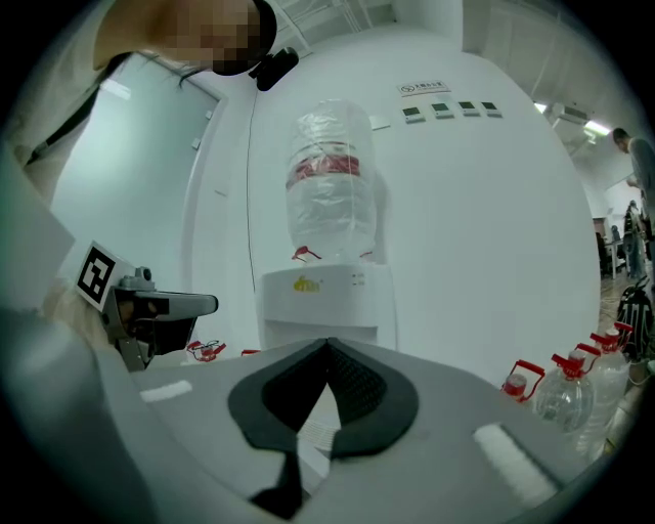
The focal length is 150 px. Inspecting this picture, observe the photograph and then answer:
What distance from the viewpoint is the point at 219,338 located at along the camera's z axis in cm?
74.0

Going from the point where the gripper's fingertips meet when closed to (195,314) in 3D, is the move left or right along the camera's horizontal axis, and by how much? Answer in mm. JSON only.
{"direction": "left", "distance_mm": 170}

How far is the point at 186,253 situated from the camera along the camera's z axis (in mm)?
673

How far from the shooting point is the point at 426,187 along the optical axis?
461 millimetres

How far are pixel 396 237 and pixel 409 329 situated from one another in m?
0.310

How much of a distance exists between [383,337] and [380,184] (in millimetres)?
517

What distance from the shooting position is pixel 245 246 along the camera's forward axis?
31.07 inches

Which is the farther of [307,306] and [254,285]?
[254,285]

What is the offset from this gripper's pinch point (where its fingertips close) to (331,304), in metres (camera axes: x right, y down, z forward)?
(0.012, 0.025, 0.155)

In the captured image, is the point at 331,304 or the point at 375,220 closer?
the point at 331,304

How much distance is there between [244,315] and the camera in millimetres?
765

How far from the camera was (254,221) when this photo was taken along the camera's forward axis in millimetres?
772

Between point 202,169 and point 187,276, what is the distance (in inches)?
27.04

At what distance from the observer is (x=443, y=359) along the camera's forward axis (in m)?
0.392

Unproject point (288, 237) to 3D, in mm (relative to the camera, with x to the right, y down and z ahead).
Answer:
(-176, -96, 666)

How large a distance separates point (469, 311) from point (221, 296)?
1171 mm

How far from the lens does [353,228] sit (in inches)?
12.96

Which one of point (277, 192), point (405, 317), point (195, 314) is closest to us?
point (195, 314)

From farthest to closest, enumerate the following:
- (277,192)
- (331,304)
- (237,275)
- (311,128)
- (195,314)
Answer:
1. (237,275)
2. (277,192)
3. (311,128)
4. (331,304)
5. (195,314)

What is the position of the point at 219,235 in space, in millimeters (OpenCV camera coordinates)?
(-682, -150, 852)

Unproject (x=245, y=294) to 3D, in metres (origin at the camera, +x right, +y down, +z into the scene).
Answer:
(-0.448, 0.187, 0.767)

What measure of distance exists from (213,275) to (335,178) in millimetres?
874

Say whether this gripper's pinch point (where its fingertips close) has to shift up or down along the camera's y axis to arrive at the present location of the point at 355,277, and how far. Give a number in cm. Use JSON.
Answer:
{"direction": "up", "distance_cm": 2.3}

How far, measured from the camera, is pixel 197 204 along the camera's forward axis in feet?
2.417

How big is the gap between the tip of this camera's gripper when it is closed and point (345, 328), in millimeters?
164

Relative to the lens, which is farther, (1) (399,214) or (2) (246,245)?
(2) (246,245)

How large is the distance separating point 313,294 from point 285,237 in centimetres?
45.9
